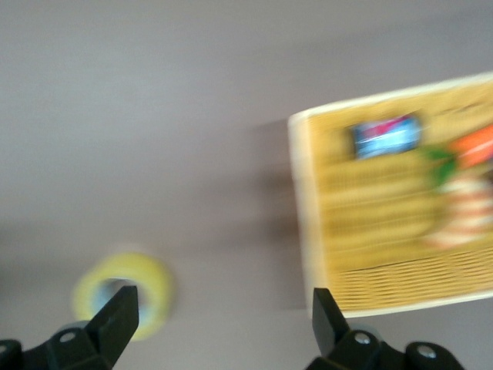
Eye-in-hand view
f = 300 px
Q: sideways offset the tape at pixel (158,284) vs gripper
[centimeters] Digits only. Positive means left.
A: 11.3
Q: How deep is the tape at pixel (158,284) relative to the fingertips, in the gripper's pointing direction in centimeters? Digits only.
A: 24.3
